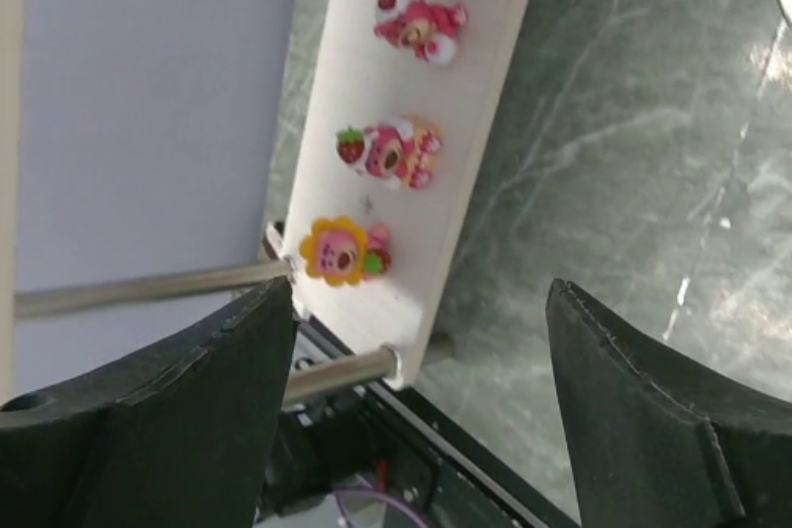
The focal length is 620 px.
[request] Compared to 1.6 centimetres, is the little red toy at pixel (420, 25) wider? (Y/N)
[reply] Y
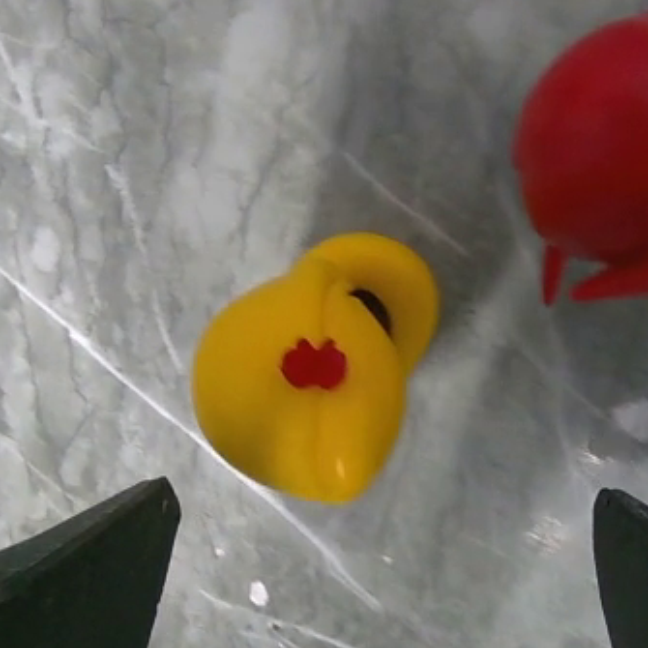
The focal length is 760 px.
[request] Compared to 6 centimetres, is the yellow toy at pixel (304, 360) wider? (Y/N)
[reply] N
